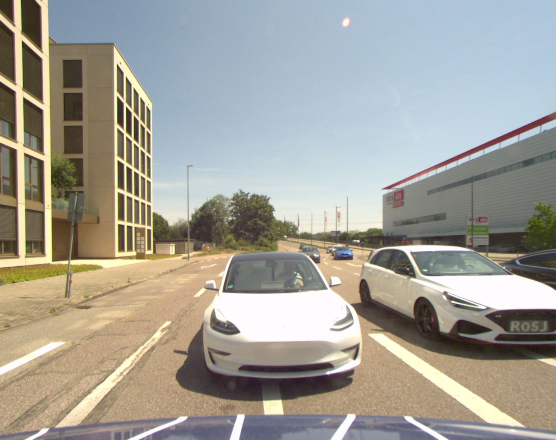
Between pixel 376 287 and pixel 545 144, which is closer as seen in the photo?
pixel 376 287

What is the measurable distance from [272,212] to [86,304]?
2685 inches

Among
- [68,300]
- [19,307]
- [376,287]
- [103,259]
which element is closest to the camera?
[376,287]

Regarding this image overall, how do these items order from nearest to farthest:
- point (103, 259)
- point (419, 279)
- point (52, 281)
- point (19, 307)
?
point (419, 279)
point (19, 307)
point (52, 281)
point (103, 259)

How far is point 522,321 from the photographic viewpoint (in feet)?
15.2

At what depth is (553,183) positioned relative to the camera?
80.7 m

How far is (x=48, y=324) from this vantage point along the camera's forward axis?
7.32 metres

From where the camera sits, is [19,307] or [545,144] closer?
[19,307]

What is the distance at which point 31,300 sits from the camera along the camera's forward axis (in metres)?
9.73

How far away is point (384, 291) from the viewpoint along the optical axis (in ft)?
22.1

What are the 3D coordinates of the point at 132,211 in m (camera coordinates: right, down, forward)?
(-18.21, -1.05, 38.92)

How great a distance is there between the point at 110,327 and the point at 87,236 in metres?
31.1

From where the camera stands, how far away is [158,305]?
9278 millimetres

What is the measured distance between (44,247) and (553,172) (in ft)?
320

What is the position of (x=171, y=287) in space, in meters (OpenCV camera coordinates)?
(-4.67, 2.93, 13.44)

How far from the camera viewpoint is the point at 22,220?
18.8 metres

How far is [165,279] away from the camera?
1724cm

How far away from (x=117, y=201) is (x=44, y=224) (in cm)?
1338

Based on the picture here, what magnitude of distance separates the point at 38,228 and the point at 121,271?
6547mm

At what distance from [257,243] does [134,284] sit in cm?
5914

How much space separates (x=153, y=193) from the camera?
1883 inches

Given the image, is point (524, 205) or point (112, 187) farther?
point (524, 205)

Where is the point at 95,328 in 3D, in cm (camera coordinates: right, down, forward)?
(-413, 243, 671)
